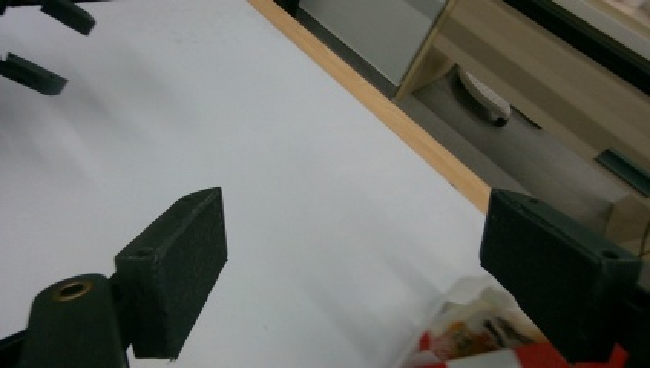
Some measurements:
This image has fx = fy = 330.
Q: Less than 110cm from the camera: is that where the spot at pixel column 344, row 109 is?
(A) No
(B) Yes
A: (B) Yes
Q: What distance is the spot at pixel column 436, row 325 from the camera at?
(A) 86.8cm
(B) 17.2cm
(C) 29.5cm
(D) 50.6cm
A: (C) 29.5cm
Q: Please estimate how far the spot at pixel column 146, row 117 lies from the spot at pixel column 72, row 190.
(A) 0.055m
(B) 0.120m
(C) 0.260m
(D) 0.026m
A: (B) 0.120m
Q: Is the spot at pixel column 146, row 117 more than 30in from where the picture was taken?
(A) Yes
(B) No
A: (B) No
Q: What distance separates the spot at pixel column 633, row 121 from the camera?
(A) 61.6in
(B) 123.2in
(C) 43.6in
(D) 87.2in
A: (C) 43.6in
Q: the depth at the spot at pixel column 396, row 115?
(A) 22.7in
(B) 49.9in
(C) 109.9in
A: (A) 22.7in
